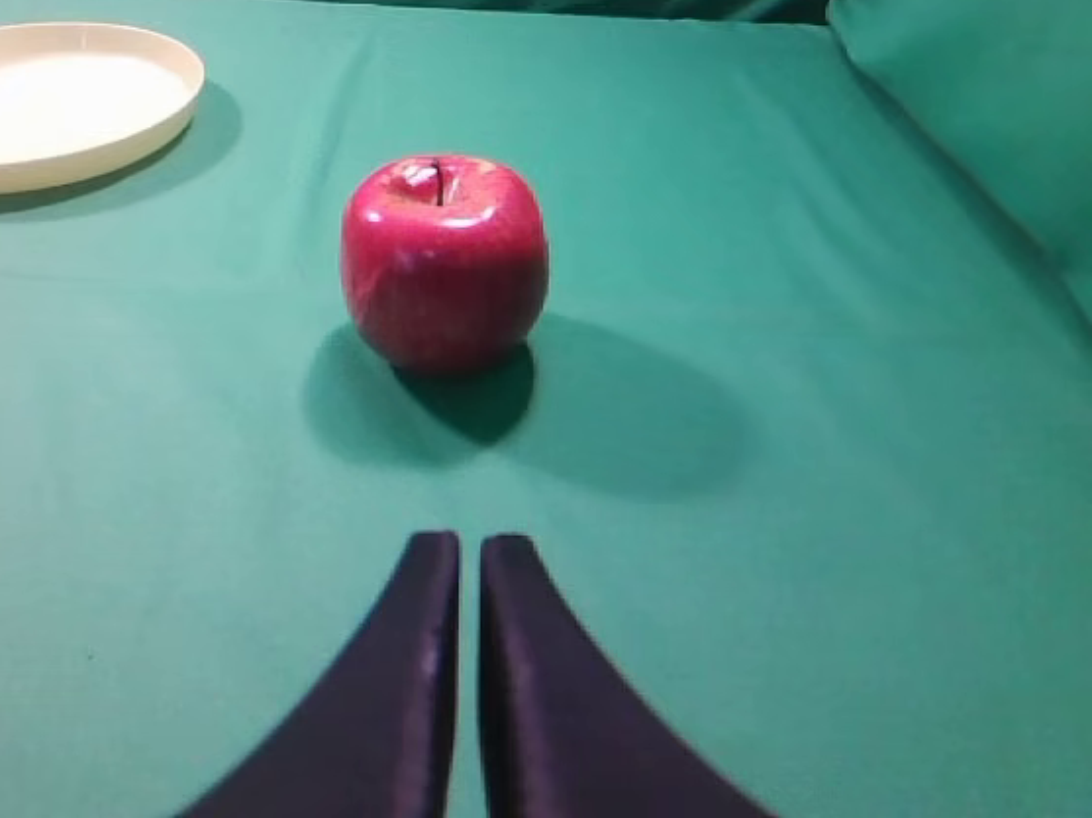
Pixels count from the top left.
### Can I get the width of the apple at pixel 444,259?
Probably around 2.4 in.

### From the camera's point of view, which is nearer: the apple at pixel 444,259 or the yellow plate at pixel 34,177?
The apple is closer.

### What is the distance between the yellow plate at pixel 34,177 and the apple at pixel 444,259, measured point to point?
Somewhere around 8.3 in.

